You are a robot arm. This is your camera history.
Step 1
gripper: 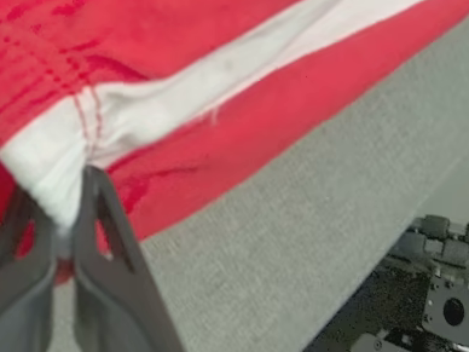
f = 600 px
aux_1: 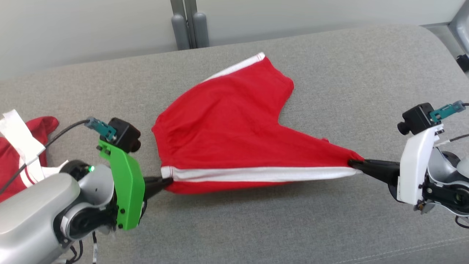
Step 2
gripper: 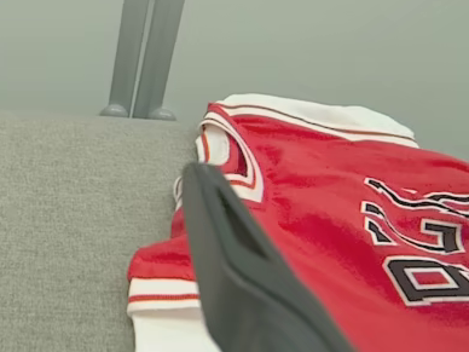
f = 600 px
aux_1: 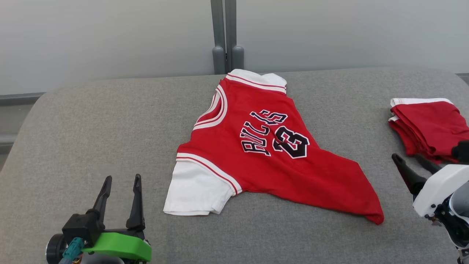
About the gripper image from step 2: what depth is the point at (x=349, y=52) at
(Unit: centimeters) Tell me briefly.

86.6 cm.

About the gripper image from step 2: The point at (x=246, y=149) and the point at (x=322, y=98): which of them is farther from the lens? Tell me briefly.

The point at (x=322, y=98).

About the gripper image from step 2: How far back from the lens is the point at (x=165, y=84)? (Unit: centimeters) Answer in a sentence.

The depth is 81.4 cm.

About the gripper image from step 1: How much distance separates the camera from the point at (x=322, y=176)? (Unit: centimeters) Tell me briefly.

Close to 29.2 cm.

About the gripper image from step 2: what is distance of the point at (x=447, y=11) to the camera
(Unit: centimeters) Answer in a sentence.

It's roughly 87.5 cm from the lens.

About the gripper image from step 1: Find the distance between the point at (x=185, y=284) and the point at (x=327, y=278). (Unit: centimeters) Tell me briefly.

7.9 cm or so.

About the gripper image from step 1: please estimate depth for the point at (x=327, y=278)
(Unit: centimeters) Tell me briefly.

About 29.7 cm from the camera.

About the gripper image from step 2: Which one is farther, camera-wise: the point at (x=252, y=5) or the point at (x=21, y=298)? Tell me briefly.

The point at (x=252, y=5), by depth.

